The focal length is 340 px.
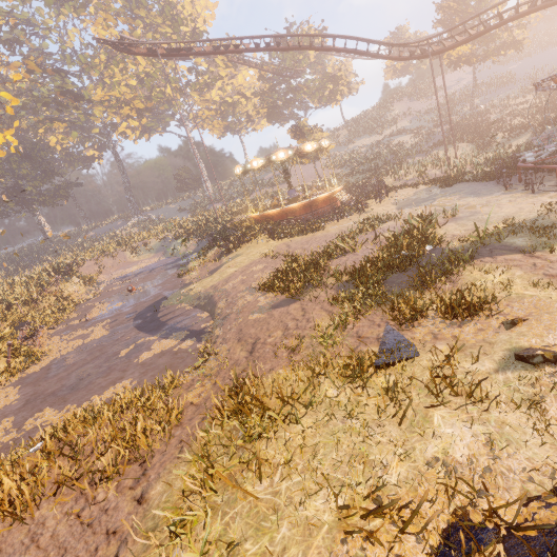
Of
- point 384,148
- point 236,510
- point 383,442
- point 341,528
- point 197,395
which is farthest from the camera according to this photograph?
point 384,148

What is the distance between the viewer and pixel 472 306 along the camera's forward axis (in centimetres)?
621

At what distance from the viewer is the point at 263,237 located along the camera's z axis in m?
20.7

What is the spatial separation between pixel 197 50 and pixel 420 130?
1296 inches

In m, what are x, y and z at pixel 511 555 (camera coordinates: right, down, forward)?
(1.96, 2.32, 2.82)

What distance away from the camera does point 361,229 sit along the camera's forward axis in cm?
1551

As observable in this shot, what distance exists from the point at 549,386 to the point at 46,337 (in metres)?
19.5

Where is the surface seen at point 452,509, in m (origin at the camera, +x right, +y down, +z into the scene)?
(1.72, 2.27, 3.32)

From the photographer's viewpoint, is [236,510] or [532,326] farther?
[532,326]

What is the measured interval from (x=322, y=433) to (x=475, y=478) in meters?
1.76

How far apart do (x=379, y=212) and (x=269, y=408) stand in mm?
16419

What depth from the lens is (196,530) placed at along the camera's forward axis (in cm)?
378

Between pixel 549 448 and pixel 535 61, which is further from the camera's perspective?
pixel 535 61

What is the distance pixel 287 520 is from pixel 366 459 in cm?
116

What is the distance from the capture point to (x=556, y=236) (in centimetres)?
788

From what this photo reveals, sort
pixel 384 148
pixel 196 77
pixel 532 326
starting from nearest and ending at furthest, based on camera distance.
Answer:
pixel 532 326 → pixel 384 148 → pixel 196 77

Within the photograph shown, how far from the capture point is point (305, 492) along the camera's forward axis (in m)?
3.66

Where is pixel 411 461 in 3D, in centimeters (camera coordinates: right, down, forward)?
(154, 210, 388)

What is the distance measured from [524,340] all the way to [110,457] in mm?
6677

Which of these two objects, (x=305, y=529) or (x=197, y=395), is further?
(x=197, y=395)

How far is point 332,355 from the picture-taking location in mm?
6523

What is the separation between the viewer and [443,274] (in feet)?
26.8

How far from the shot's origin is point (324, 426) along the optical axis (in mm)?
4534
